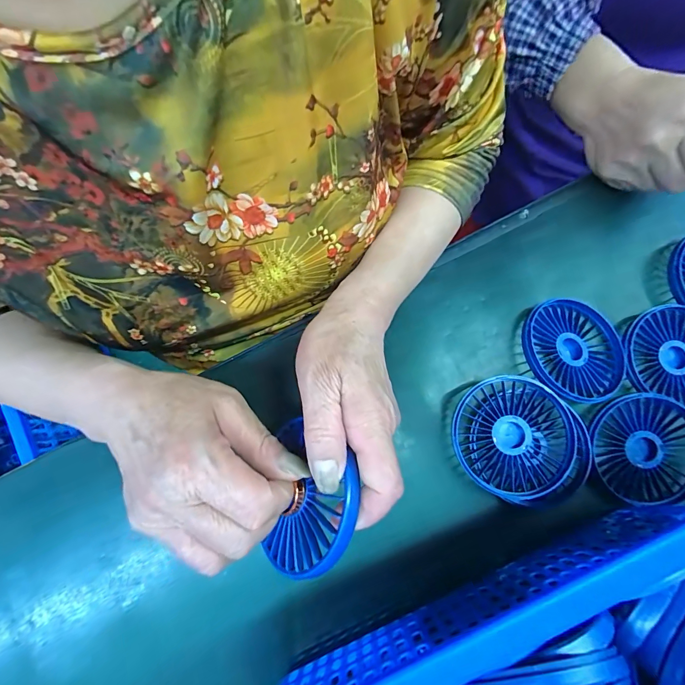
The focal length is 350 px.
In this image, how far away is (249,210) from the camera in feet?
0.626

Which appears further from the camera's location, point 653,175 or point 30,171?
point 653,175

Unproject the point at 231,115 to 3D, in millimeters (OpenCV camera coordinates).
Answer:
(-49, -100, 155)

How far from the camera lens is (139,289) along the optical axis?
0.210 m

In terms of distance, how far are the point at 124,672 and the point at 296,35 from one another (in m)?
0.391

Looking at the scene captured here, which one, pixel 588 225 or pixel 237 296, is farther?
pixel 588 225

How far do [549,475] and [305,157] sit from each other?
0.897ft

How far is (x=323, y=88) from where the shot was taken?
0.162 meters

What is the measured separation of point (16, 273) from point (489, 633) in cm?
31.9

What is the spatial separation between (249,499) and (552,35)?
44.9 cm

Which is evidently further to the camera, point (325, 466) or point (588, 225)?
point (588, 225)

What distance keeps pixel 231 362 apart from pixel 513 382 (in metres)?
0.231

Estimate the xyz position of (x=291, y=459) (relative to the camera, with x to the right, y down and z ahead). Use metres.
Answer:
(-0.029, 0.066, 0.198)

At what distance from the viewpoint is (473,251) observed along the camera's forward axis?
0.325 m

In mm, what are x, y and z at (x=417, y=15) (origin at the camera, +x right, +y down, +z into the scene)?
(35, -151, 162)

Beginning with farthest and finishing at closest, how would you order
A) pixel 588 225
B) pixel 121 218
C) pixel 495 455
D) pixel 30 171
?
pixel 588 225 > pixel 495 455 > pixel 121 218 > pixel 30 171

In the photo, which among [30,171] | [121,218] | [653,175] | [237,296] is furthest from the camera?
[653,175]

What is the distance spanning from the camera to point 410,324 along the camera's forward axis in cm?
30.4

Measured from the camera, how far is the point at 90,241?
0.597 feet

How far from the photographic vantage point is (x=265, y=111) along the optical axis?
0.157 meters

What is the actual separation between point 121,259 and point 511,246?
1.016 ft

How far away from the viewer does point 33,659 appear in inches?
9.47

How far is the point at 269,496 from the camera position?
0.172m
